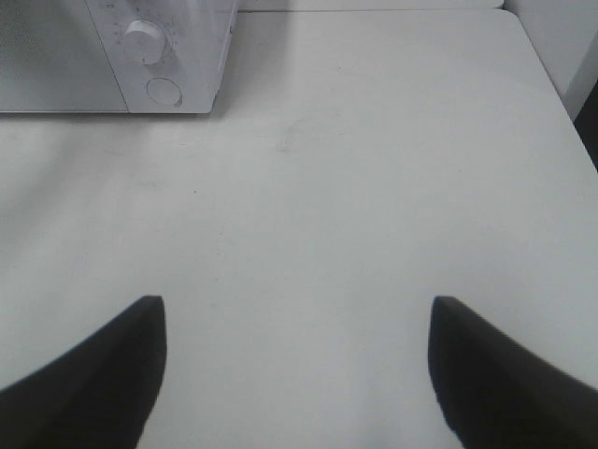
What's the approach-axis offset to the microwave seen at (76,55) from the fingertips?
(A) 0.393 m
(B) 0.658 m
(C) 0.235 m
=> (A) 0.393 m
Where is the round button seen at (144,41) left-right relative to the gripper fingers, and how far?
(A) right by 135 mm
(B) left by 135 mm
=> (B) left by 135 mm
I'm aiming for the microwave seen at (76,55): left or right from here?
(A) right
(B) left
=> (B) left
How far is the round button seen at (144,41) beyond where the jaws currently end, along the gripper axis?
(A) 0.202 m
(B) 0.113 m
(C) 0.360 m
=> (C) 0.360 m
